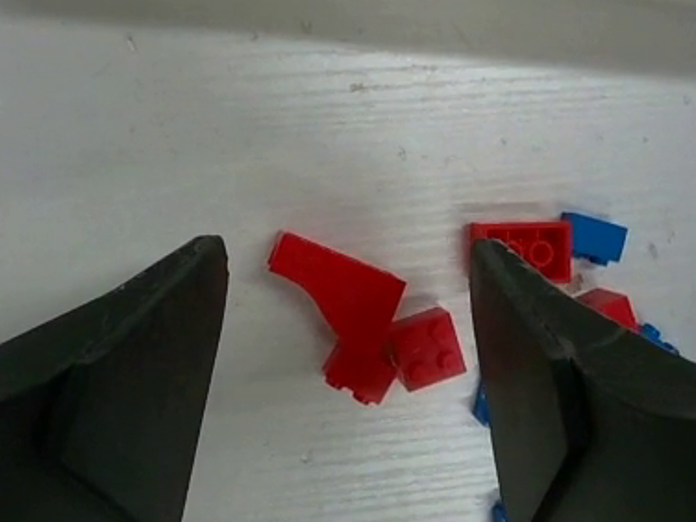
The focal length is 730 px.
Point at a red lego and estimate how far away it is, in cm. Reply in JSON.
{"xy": [424, 345], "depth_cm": 17.9}
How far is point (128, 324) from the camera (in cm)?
9.5
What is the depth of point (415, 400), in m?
0.187
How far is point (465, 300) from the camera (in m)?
0.190
